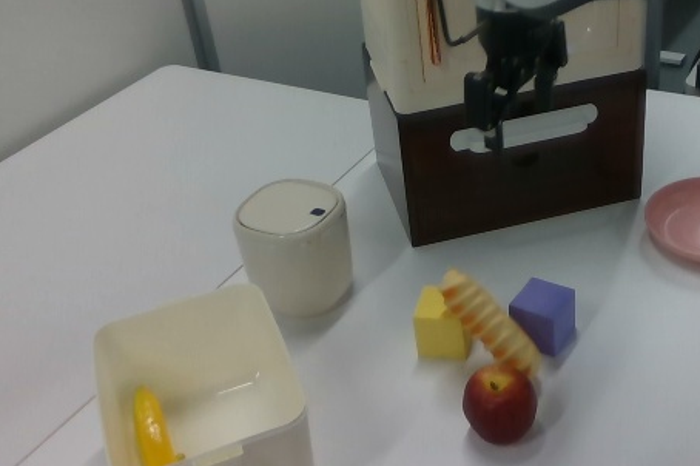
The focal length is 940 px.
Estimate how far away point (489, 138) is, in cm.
99.1
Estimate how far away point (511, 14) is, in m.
0.91
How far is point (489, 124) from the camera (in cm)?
95.9
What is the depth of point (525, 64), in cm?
97.3
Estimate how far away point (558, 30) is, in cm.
99.9
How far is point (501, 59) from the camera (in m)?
0.94
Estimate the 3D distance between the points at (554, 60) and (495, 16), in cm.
13.1
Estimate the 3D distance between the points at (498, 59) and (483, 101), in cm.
4.4
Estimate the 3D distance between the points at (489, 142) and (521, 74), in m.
0.08
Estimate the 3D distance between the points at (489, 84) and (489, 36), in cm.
4.7
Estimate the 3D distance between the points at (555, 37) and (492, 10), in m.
0.10
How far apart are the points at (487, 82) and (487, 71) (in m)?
0.02
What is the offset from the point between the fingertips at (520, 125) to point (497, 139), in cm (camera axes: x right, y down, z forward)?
-2.8, 1.7, -4.1
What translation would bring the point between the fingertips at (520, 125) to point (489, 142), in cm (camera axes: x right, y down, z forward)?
-3.6, 2.0, -3.7
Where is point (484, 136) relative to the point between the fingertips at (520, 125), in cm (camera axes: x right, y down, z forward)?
-4.1, 1.4, -4.1
